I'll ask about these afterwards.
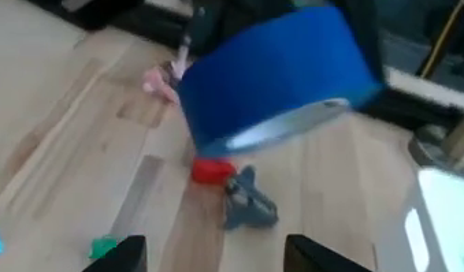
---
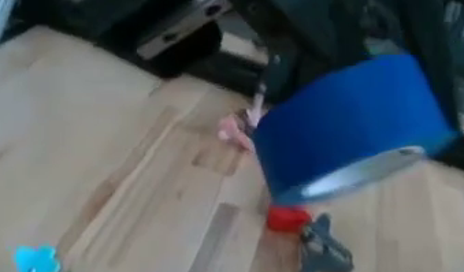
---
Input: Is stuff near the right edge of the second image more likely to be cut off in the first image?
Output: no
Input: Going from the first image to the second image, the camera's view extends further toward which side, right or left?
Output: left
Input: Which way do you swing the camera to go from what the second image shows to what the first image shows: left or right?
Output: right
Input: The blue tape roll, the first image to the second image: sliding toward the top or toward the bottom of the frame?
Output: toward the bottom
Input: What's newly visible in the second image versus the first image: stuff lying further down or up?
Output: up
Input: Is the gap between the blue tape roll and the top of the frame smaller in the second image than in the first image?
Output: no
